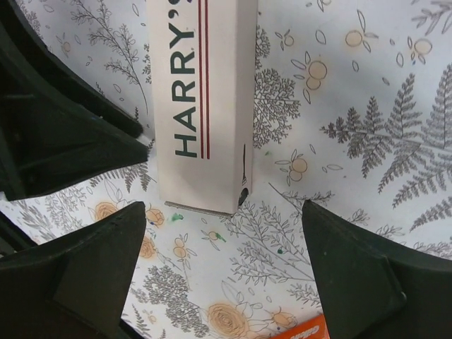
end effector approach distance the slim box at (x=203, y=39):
7 centimetres
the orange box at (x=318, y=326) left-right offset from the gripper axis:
7 centimetres to the right
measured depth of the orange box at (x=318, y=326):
20 centimetres
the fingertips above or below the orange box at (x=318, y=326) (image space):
above
